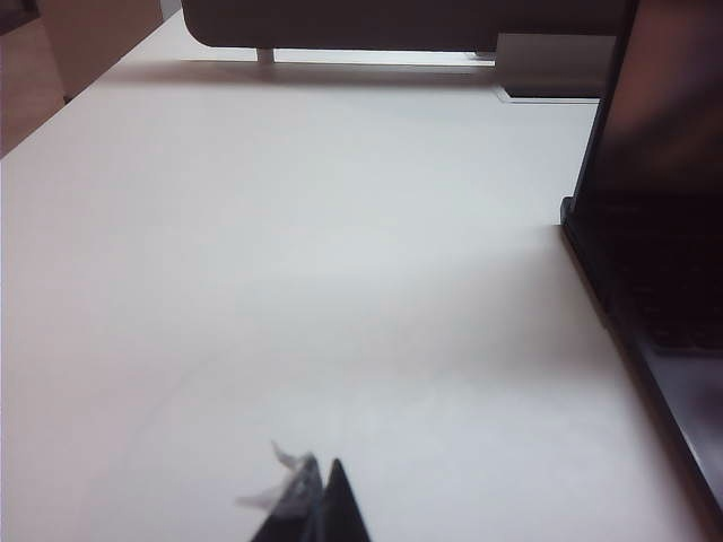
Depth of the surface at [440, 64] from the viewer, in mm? approx. 753 mm
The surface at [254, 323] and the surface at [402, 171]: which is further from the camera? the surface at [402, 171]
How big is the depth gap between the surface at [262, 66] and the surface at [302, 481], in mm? approx. 510 mm
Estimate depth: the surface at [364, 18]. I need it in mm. approx. 700 mm
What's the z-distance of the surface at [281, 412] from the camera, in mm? approx. 254 mm
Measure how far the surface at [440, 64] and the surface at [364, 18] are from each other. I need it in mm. approx. 129 mm
